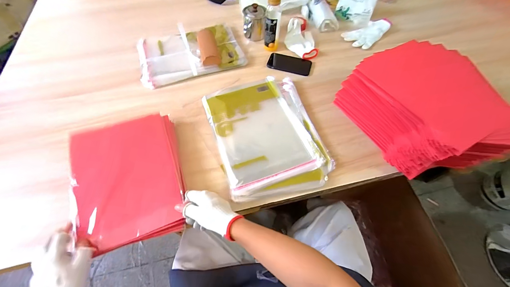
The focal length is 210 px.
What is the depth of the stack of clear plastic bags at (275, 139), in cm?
61.2
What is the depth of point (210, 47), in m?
0.739
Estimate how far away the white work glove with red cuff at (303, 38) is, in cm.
81.6
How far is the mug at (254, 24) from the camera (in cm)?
80.5
